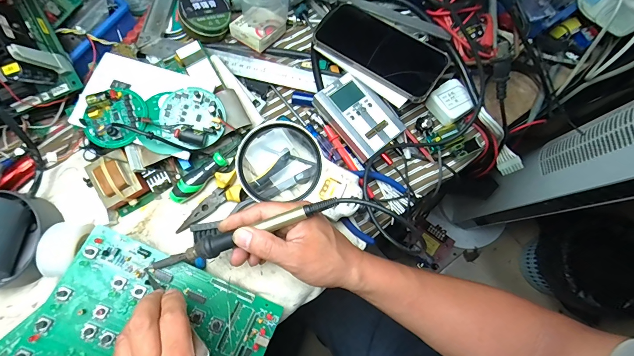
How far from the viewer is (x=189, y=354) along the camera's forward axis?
25.7 cm

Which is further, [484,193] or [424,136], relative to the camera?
[484,193]

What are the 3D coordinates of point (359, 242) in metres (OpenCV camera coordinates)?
(0.052, 0.078, 0.389)

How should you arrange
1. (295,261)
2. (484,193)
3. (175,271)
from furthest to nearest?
(484,193) → (175,271) → (295,261)

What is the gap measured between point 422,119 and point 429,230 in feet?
1.987

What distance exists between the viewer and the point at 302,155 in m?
0.434

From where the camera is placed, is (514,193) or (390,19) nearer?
(390,19)

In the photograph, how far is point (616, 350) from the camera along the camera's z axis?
26.6 centimetres

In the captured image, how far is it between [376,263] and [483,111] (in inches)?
9.05

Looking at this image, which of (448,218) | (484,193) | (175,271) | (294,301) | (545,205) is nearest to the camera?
(175,271)

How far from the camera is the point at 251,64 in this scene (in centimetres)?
43.5

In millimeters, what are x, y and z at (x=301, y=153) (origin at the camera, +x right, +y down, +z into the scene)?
(-21, -33, 434)

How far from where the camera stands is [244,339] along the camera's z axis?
34.3 centimetres

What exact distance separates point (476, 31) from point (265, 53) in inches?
10.99

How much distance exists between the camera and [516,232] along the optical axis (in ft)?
3.447

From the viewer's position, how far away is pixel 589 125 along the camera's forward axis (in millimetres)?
691

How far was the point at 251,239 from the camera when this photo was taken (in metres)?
0.297

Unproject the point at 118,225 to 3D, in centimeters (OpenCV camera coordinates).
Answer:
(-24.1, 5.8, 38.6)

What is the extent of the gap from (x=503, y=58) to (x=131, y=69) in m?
0.438

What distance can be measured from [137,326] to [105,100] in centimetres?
24.7

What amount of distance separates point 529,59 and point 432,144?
0.575ft

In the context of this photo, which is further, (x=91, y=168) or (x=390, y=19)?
(x=390, y=19)

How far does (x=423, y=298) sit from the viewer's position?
1.077 ft
